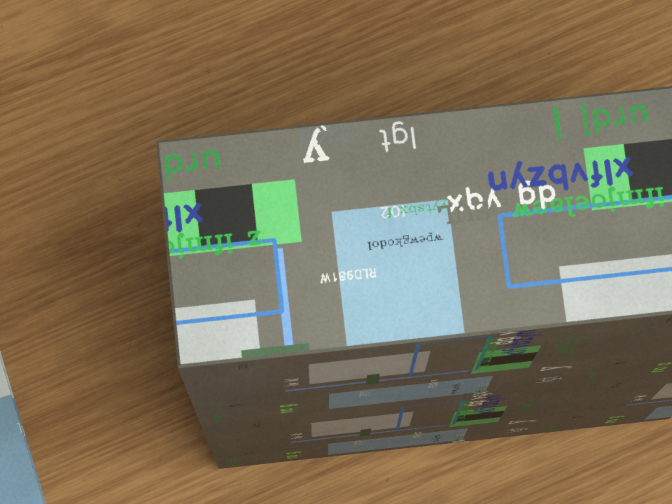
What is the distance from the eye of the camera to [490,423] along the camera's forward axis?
0.710 metres

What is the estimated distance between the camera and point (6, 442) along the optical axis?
29.15 inches

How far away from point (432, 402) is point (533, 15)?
0.631 ft

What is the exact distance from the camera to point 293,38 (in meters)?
0.781

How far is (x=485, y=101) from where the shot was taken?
0.776 m

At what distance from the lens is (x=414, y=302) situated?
1.777ft

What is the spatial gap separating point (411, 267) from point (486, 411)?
0.146 m

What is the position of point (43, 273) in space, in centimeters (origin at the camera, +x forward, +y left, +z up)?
(76.2, 10.2, -0.7)

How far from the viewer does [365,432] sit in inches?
27.40

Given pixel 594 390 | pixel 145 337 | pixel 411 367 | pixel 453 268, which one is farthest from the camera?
pixel 145 337

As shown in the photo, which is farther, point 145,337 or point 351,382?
point 145,337

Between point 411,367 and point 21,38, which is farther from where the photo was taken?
point 21,38

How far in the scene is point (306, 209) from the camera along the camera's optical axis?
547mm

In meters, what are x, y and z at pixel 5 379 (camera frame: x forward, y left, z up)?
(0.745, 0.113, -0.043)

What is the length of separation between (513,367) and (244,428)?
0.098 m

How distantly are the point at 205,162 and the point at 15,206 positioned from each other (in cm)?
23.2

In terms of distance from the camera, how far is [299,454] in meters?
0.733
